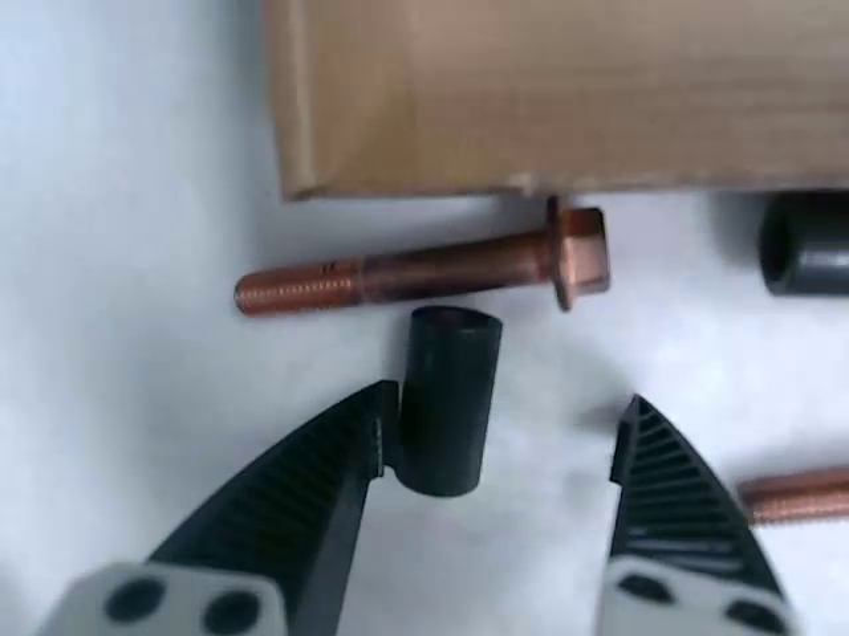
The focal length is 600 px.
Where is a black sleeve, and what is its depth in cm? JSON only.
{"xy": [451, 399], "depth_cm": 12.0}
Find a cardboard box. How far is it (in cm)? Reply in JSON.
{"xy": [557, 93], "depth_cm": 11.0}
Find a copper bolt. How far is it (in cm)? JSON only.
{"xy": [425, 272], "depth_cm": 11.4}
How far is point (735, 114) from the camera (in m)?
0.104
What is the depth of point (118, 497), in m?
0.152
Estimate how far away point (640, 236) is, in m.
0.115
